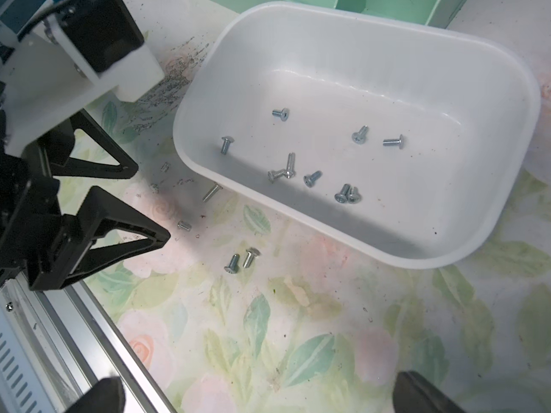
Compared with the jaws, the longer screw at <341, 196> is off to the right.
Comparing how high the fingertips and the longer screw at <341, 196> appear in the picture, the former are lower.
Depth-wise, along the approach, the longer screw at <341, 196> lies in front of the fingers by 17.7 cm.
